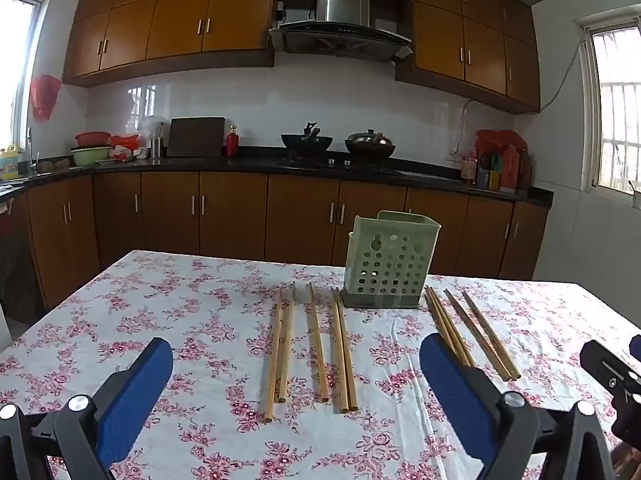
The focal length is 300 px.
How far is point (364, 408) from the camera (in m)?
0.26
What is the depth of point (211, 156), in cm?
192.0
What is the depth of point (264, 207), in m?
1.57
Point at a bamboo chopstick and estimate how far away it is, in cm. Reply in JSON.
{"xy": [277, 322], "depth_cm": 39.1}
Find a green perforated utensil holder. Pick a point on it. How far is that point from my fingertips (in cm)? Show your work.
Where the fingertips would meet: at (296, 331), depth ≈ 13.1 cm
Green perforated utensil holder: at (390, 247), depth ≈ 41.7 cm
Forward = object depth - fingertip depth = 41.7 - 13.1 = 28.6 cm
Right of the fingertips ≈ 13.5 cm
Down from the fingertips ≈ -4.3 cm
Distance = √(forward² + right² + down²) = √(28.6² + 13.5² + (-4.3)²) = 31.9 cm
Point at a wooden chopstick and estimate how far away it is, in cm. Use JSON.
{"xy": [315, 317], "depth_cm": 40.6}
